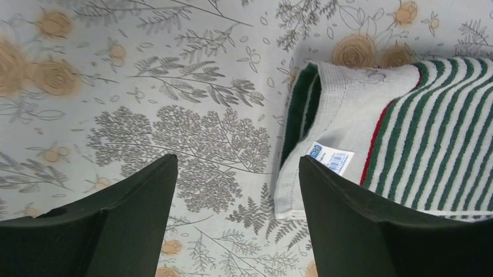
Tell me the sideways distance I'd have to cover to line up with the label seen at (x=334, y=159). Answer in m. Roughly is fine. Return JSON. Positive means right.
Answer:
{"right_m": 0.08}
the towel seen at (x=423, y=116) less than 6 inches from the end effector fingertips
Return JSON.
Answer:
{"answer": false}
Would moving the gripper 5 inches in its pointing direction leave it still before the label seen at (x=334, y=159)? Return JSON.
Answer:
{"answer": false}
